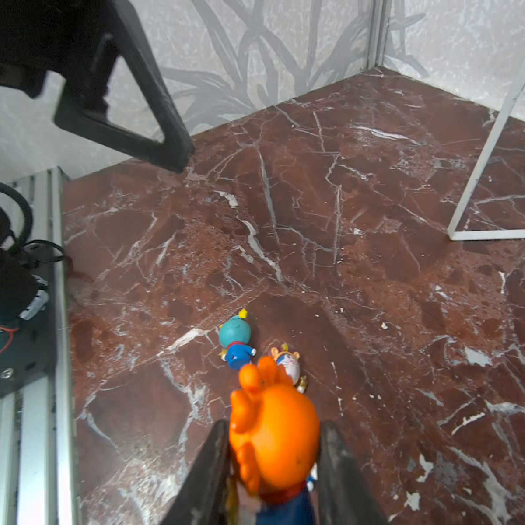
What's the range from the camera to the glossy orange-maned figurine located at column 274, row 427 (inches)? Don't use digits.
Three inches.
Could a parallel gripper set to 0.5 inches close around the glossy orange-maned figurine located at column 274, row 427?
No.
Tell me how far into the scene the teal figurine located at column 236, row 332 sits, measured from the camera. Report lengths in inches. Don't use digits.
Eleven inches.
